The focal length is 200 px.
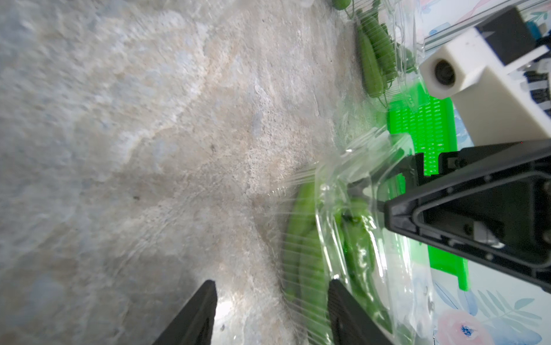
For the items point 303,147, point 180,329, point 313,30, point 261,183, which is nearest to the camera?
point 180,329

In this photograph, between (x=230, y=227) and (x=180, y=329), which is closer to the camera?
(x=180, y=329)

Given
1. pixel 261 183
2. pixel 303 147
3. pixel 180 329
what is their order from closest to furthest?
1. pixel 180 329
2. pixel 261 183
3. pixel 303 147

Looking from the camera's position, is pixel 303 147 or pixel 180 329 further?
pixel 303 147

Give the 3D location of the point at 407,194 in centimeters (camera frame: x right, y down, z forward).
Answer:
(7.3, 1.2, 10.9)

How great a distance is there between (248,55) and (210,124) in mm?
60

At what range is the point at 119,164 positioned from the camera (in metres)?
0.079

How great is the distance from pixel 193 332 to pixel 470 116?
214 millimetres

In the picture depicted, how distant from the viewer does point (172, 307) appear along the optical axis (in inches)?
3.48

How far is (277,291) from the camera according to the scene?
0.449 feet

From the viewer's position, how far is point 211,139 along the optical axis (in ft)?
0.363

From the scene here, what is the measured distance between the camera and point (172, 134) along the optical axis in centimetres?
9.6

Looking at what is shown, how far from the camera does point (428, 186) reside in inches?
4.16

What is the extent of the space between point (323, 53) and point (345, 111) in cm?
7.0

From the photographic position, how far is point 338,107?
9.35 inches

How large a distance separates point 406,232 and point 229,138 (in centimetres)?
11.3

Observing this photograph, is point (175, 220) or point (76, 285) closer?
point (76, 285)

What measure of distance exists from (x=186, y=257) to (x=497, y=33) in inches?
8.53

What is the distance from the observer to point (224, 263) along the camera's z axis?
10.9cm

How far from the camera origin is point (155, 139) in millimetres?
90

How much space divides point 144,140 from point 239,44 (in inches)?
3.43

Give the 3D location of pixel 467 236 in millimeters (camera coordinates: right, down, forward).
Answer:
(104, 33, 107)

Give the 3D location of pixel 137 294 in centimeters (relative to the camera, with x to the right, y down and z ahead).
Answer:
(-5.7, 4.7, 7.9)
